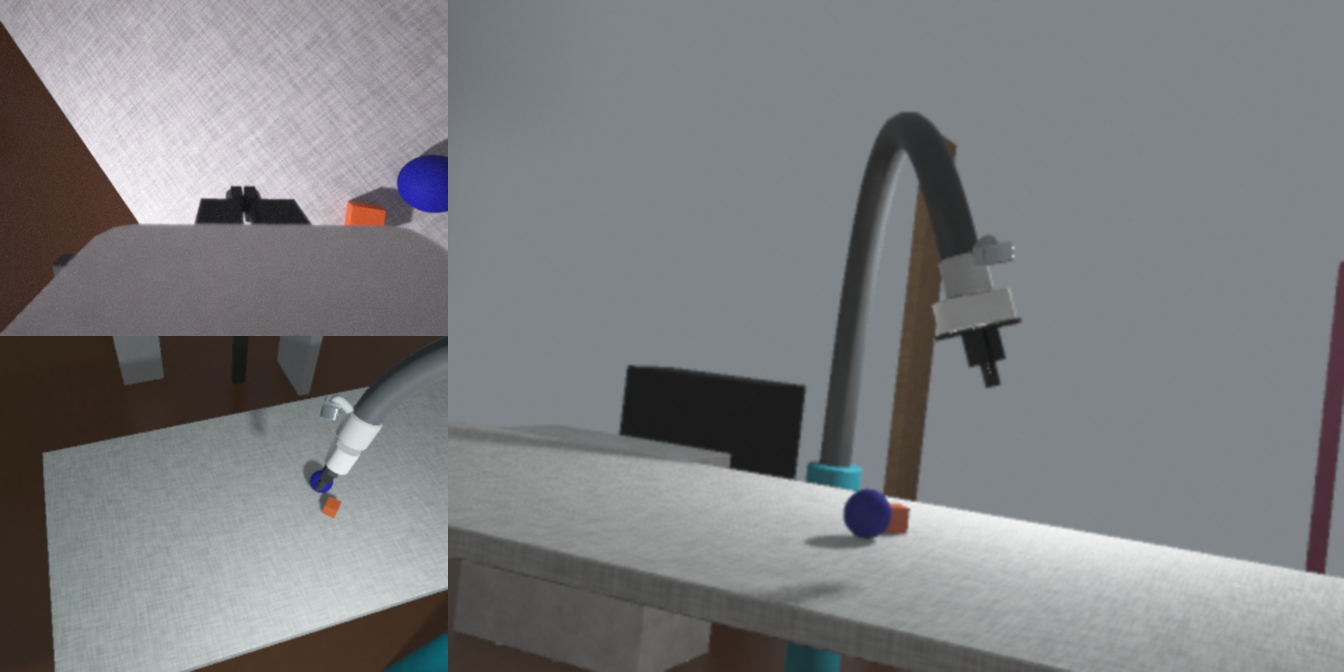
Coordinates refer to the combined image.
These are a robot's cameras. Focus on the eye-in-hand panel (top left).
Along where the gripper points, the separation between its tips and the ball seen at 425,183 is 89 millimeters.
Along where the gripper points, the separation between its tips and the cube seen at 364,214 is 114 millimeters.
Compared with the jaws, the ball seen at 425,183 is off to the right.
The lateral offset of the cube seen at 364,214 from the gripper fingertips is 134 millimeters right.
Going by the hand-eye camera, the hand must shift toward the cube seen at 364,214 down.
